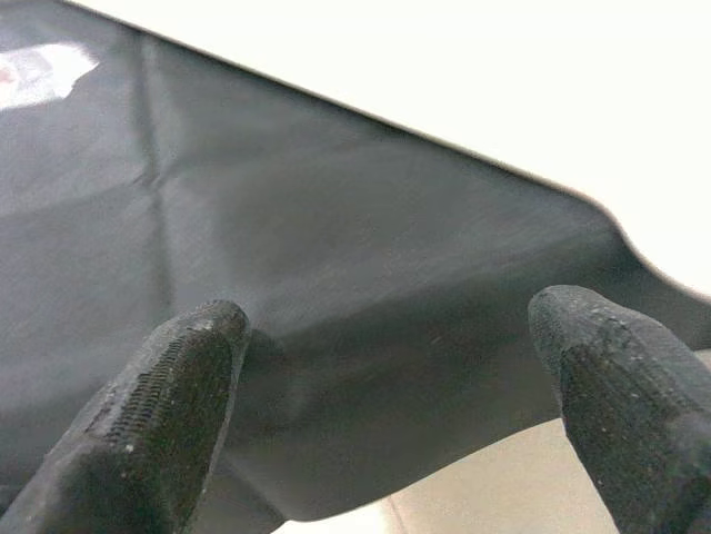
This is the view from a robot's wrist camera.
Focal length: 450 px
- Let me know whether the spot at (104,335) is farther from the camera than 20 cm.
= no
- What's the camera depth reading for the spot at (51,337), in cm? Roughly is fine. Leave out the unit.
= 11
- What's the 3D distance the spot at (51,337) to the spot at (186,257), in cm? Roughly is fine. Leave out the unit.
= 4
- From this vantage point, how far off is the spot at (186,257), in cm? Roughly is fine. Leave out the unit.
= 13
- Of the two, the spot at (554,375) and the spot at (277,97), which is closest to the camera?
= spot at (554,375)
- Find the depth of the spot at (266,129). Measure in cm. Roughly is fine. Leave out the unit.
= 16
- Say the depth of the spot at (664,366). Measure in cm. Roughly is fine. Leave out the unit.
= 6
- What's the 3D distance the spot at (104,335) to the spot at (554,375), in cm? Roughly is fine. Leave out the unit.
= 11
